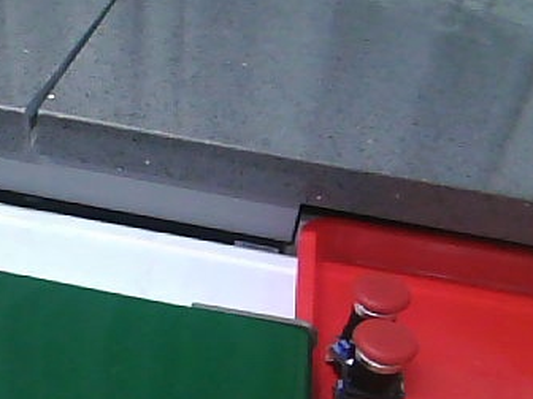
Prompt: Does the red button at (x=386, y=344) measure wider than 9 centimeters across? Yes or no?
Response: no

Prompt: What is the depth value of the red button at (x=386, y=344) (centimetres)? Reply in plain English.
Response: Close to 46.2 centimeters.

